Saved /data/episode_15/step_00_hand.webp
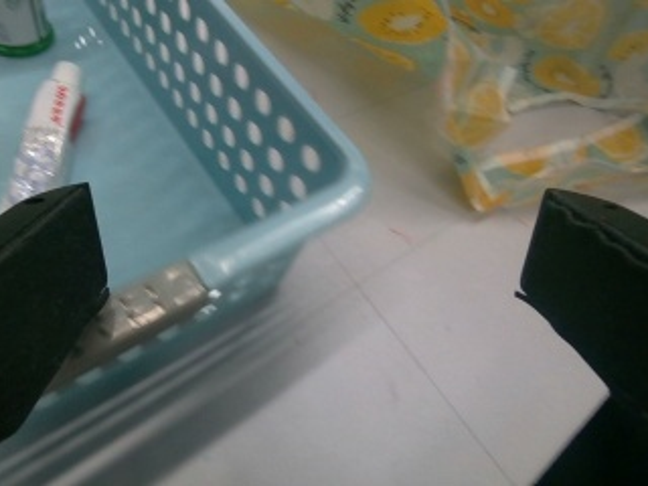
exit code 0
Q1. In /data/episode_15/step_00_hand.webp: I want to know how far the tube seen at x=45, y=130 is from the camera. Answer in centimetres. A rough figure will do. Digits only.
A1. 18

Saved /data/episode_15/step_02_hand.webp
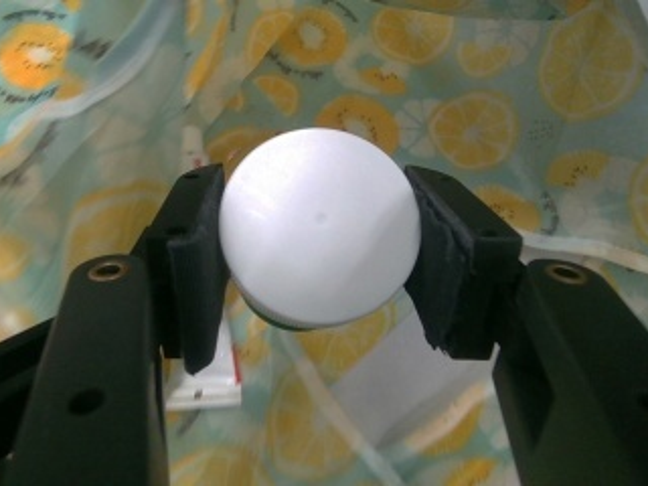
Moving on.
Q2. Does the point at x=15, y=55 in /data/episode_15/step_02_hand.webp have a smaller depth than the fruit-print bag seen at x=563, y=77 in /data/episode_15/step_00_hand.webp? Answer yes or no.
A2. yes

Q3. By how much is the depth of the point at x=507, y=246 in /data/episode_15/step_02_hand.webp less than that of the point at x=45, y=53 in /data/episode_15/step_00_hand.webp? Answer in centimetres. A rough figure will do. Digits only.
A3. 16

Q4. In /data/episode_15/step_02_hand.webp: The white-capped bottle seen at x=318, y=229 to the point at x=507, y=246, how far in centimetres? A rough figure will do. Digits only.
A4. 3

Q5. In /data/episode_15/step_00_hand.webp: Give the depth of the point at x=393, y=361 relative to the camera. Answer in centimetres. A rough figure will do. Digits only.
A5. 20

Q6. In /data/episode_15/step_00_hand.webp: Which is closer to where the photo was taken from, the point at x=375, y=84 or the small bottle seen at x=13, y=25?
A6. small bottle seen at x=13, y=25

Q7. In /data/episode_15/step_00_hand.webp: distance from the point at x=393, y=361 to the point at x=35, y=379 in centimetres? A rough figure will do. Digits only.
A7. 16

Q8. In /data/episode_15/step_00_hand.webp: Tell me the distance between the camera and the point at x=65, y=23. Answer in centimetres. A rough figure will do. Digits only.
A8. 25

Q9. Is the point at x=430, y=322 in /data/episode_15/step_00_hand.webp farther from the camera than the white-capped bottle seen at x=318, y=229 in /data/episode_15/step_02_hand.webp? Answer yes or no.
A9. yes

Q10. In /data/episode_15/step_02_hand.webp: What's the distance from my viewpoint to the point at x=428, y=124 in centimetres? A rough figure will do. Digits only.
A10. 26

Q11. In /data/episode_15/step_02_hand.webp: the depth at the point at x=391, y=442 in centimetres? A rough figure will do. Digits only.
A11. 20

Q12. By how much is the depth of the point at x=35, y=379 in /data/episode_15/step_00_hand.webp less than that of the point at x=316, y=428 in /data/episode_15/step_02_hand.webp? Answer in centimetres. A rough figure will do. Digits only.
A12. 13

